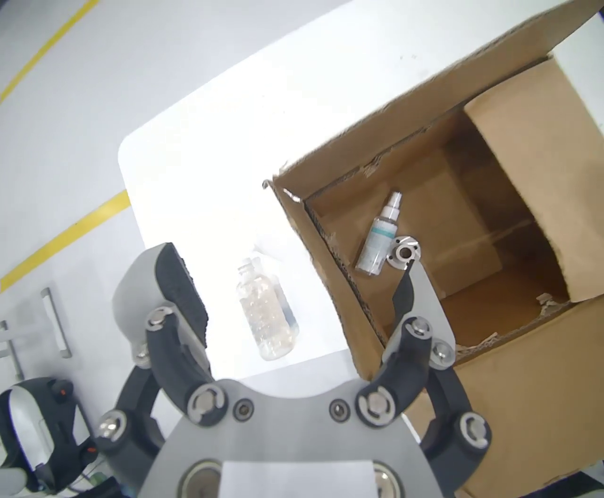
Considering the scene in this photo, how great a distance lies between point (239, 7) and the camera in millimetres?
1060

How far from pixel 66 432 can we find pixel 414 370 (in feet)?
6.839

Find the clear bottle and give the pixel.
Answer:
(266, 313)

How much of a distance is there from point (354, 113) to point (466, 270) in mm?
316

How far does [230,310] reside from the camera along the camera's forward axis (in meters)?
0.437

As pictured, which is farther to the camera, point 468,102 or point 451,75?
point 468,102

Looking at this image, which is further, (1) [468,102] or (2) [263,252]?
(2) [263,252]

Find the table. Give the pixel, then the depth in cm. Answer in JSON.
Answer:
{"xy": [202, 142], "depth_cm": 43.0}

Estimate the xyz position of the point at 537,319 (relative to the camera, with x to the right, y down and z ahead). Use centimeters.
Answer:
(24.2, 6.8, 20.6)

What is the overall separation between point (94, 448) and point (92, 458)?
57mm

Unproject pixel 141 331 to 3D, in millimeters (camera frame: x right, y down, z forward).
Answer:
(-59, 31, 85)

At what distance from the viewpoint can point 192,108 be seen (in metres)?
0.430

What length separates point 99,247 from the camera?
4.023 feet

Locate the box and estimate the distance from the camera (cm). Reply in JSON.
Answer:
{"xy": [518, 391], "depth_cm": 18.9}

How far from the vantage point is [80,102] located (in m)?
1.271

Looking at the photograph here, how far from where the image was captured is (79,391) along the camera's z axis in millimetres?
1311

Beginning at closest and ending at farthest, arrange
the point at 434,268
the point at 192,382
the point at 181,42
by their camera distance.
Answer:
the point at 192,382 < the point at 434,268 < the point at 181,42

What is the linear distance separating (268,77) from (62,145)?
170.4 centimetres

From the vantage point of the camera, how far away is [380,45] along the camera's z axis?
37.5 centimetres

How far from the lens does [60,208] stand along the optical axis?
1.295 metres
